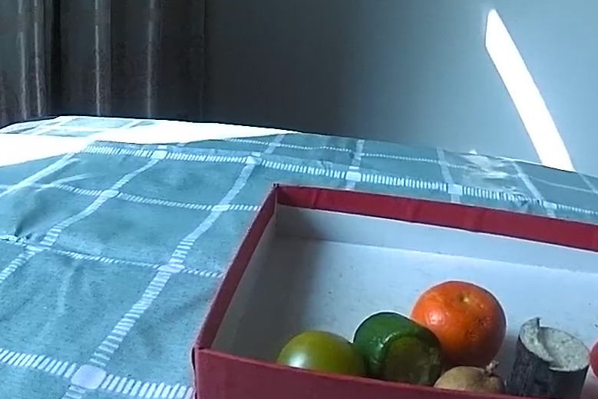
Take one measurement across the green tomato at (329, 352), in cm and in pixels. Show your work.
Real size ≈ 3.0 cm
Edges: (284, 346), (362, 357)
Apparent size = sqrt((362 - 284)^2 + (357 - 346)^2) = 79 px
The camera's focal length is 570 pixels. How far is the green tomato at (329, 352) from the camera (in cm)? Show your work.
Distance from the camera = focal length * real size / apparent size = 570 * 3.0 / 79 = 21.6 cm
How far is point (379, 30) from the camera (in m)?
1.13
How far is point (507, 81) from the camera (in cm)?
106.6
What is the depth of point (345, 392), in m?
0.20
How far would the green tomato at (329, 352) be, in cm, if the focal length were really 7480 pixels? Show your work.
Distance from the camera = focal length * real size / apparent size = 7480 * 3.0 / 79 = 284.1 cm
